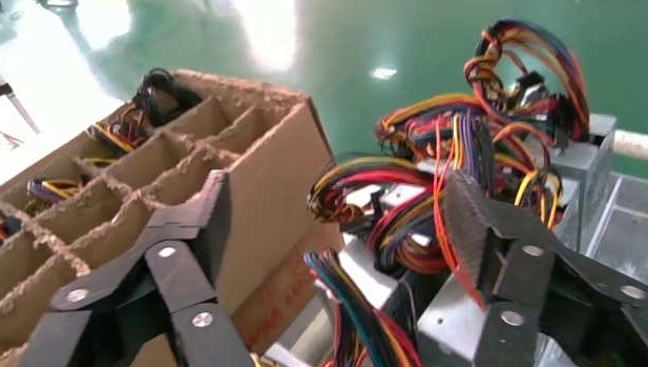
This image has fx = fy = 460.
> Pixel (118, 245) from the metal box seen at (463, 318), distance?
About 13.5 in
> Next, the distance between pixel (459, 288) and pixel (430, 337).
About 1.8 in
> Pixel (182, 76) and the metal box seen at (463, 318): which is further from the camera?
Pixel (182, 76)
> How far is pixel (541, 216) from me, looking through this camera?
About 11.3 in
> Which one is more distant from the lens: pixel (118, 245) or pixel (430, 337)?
Pixel (118, 245)
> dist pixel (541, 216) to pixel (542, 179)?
About 1.1 in
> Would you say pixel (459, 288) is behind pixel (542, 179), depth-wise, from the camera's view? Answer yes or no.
Yes
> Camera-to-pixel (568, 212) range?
About 15.3 in
